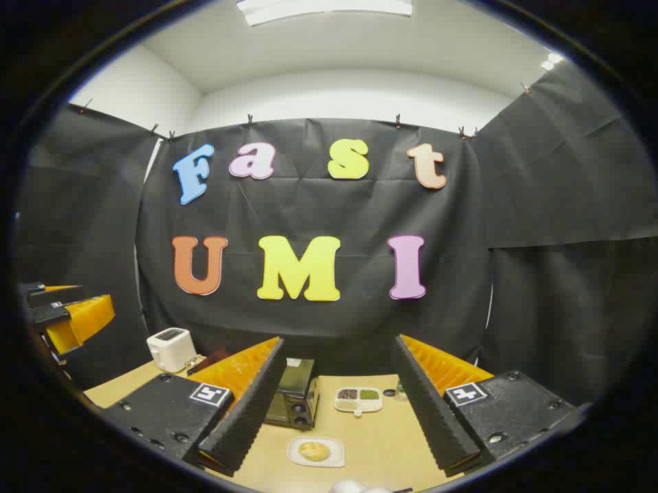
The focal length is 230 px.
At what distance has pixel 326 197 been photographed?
3.175 ft

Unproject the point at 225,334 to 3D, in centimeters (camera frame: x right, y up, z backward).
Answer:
(-47.4, -44.9, -83.9)

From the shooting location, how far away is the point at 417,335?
0.848 m

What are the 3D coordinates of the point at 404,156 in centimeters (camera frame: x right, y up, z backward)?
(38.7, 53.8, -100.6)

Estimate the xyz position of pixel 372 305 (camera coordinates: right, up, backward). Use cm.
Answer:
(18.2, -27.9, -87.5)

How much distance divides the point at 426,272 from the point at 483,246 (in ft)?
1.194

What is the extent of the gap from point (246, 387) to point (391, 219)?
94.8cm

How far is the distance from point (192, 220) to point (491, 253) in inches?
58.35

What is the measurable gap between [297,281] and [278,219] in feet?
1.055

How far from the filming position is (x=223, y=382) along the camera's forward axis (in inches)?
3.16

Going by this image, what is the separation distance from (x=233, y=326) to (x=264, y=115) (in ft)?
4.404

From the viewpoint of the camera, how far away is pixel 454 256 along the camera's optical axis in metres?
0.899

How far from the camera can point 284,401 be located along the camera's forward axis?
0.392 meters

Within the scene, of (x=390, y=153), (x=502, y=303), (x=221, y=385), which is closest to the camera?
(x=221, y=385)

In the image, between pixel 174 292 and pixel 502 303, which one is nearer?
pixel 502 303

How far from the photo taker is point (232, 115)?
1083mm

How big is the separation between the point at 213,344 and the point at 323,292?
61.3 cm

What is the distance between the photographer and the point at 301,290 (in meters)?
0.903

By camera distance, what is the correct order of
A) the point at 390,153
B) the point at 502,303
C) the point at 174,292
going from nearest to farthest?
the point at 502,303 → the point at 174,292 → the point at 390,153

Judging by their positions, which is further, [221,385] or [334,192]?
[334,192]

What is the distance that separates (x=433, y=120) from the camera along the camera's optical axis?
1.065m

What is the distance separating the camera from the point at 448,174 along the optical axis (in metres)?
0.973
